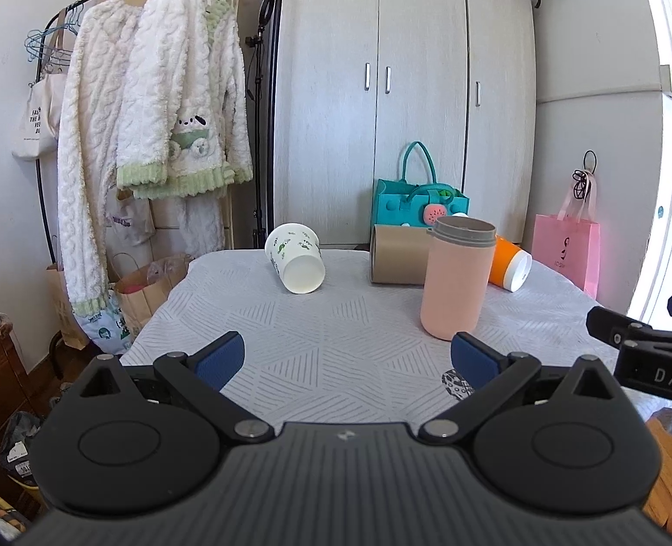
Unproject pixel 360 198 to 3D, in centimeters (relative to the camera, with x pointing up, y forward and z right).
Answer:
(25.6, 109.2, 8.3)

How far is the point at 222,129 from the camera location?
860 millimetres

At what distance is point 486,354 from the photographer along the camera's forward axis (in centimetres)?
10.7

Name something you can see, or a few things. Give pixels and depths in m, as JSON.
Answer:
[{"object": "white patterned cup", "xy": [297, 258], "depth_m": 0.364}, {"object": "table", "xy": [319, 338], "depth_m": 0.300}, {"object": "pink paper bag", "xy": [566, 252], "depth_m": 0.878}, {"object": "orange cup", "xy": [509, 267], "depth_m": 0.388}, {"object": "tan cup", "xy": [399, 254], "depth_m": 0.386}, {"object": "pink cup", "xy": [455, 280], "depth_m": 0.271}]

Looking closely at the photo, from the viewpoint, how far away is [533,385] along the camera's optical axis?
78 mm

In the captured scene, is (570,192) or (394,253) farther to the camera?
(570,192)

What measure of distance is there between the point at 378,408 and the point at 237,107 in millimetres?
957

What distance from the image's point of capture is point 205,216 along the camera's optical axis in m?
1.022

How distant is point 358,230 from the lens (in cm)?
113.3

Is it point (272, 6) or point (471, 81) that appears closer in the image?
point (272, 6)

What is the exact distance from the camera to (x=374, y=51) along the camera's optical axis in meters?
0.897

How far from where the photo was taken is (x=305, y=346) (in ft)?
0.944

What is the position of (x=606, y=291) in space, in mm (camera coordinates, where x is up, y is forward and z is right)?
(-68, 746, 841)

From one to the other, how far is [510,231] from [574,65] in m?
0.760

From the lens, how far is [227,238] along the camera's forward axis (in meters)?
1.188

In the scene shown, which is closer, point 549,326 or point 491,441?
point 491,441

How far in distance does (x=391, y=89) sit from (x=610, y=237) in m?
0.871

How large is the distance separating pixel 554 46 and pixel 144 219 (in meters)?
1.798
